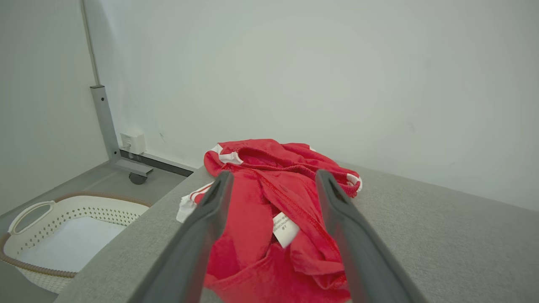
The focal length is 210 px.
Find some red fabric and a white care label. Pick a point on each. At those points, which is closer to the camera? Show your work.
Red fabric: pixel (259, 272), depth ≈ 17.2 cm
White care label: pixel (285, 227), depth ≈ 20.6 cm
Comparison: 17.2 < 20.6
Closer to the camera: red fabric
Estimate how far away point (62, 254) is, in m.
0.500
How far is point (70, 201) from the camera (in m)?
0.561
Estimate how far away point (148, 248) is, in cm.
23.8
